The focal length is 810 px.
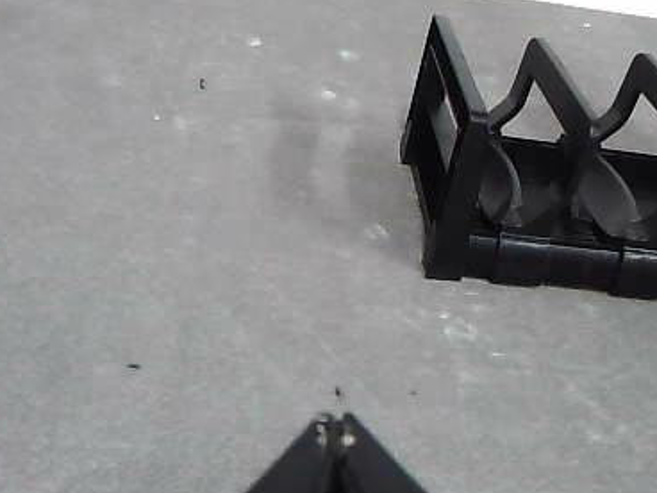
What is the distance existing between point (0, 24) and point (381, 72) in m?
0.24

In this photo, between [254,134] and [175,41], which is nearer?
[254,134]

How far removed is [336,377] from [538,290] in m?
0.12

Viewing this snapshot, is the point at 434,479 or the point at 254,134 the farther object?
the point at 254,134

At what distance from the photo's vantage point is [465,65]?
0.36 meters

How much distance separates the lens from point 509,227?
36.1cm

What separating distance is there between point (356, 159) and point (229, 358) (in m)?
0.17

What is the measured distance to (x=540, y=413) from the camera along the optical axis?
298 mm

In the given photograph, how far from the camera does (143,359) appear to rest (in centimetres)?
28.9

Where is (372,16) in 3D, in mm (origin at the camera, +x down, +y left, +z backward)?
(-175, -33, -625)

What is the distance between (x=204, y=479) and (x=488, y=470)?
3.75 inches

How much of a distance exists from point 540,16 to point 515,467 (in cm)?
51.1

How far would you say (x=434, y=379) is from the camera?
30.5 cm

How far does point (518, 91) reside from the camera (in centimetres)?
42.5

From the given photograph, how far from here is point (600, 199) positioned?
0.40m

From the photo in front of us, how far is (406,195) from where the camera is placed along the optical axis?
41.3 centimetres

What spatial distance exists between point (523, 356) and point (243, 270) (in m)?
0.12

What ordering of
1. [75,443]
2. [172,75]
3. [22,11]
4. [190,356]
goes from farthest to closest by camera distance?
[22,11]
[172,75]
[190,356]
[75,443]

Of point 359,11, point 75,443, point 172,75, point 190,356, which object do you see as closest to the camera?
point 75,443

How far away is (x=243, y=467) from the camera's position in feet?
0.84

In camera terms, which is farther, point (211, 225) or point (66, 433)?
point (211, 225)

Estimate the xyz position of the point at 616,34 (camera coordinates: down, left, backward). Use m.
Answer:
(-0.176, -0.240, -0.684)

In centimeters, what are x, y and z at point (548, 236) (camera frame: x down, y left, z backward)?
(-0.4, -9.9, -36.4)
